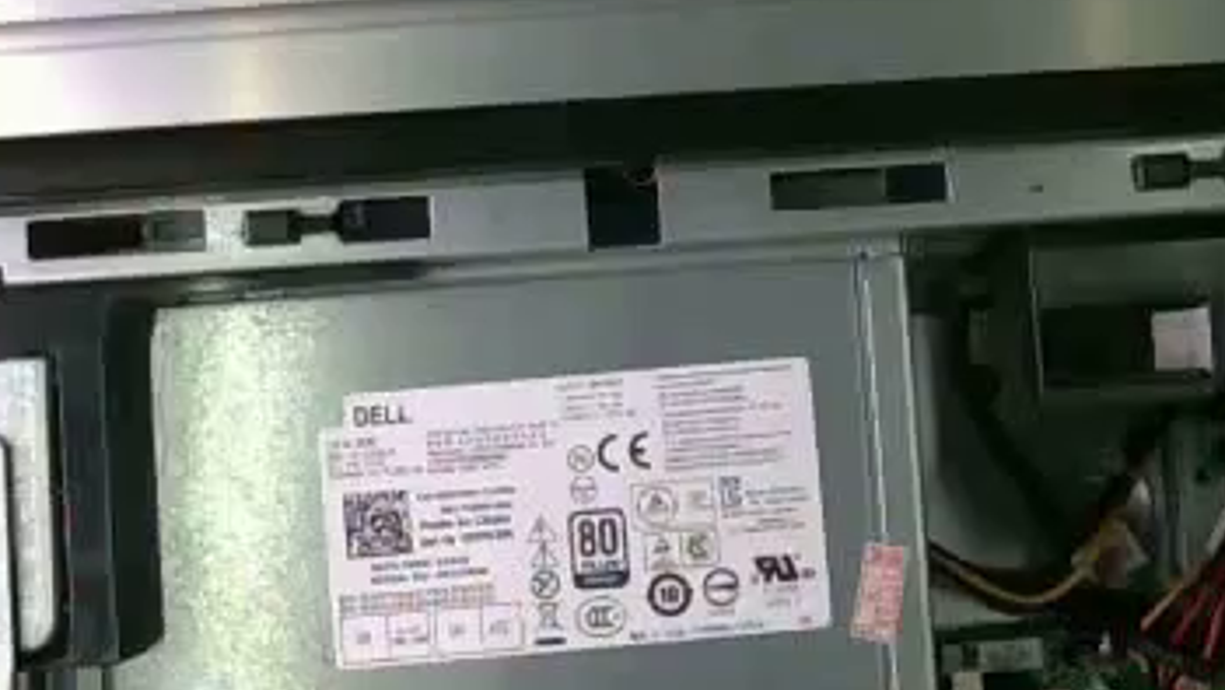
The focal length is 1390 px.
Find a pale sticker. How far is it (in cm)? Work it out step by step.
Pixel: (610, 509)
Endpoints: (328, 535), (820, 492)
Apparent span = √((820 − 328)² + (535 − 492)²) = 494 px
Physical span ≈ 7.7 cm
Distance from the camera = focal length × physical span ÷ apparent span = 1390 × 7.7 ÷ 494 = 21.7 cm
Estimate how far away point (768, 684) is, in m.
0.215
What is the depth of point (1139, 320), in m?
0.223
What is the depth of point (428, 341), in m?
0.216
